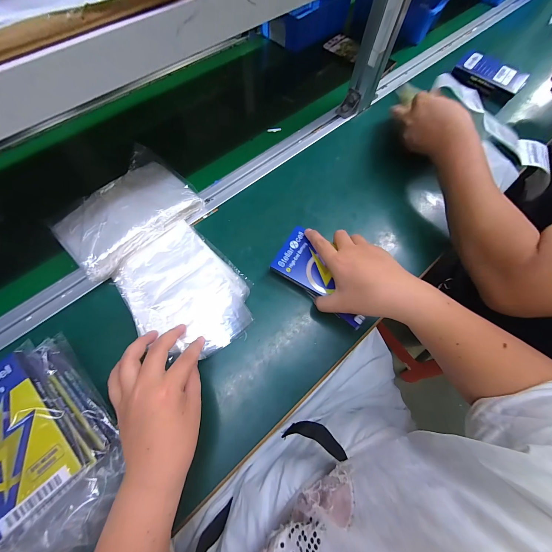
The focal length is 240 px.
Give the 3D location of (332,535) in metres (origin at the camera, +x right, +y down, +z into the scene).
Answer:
(0.042, 0.196, 0.180)

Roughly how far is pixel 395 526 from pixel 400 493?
0.023 metres

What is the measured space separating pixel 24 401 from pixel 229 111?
0.823 metres

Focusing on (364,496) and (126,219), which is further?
(126,219)

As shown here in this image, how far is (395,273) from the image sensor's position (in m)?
0.247

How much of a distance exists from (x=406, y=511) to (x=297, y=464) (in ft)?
0.539

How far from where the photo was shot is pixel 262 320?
13.44 inches

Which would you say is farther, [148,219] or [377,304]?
[148,219]

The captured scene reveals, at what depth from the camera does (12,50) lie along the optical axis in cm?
17.5

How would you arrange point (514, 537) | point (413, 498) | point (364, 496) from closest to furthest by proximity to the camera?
point (514, 537) < point (413, 498) < point (364, 496)

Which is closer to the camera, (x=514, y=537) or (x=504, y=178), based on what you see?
(x=514, y=537)

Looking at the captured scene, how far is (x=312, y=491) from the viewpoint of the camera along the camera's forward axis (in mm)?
235

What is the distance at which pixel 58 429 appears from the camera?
0.220m

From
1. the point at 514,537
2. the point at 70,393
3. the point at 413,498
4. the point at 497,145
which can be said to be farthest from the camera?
the point at 497,145

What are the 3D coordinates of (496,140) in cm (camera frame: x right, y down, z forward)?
(37.2, -22.8, 40.5)

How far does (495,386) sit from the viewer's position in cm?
23.6

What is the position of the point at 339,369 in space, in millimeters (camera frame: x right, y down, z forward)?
(106, 157, 404)

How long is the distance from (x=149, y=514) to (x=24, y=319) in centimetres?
30.6

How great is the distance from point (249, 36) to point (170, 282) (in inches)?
25.61

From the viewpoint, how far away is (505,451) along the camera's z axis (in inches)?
6.75

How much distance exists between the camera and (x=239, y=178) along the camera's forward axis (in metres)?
0.422

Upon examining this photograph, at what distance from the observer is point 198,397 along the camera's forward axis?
257 millimetres

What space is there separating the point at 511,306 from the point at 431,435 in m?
0.185
